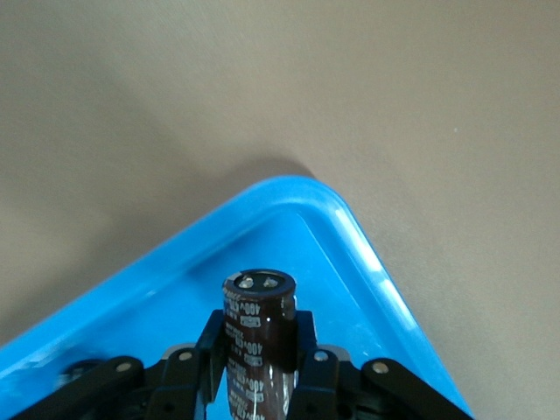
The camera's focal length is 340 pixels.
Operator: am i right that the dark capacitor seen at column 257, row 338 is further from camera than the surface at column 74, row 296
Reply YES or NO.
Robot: NO
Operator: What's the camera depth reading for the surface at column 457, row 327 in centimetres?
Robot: 22.8 centimeters
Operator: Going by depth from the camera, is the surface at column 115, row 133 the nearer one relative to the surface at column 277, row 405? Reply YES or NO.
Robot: NO
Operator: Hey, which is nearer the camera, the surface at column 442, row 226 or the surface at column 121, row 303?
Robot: the surface at column 121, row 303
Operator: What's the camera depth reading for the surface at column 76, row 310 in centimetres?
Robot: 17.3 centimeters
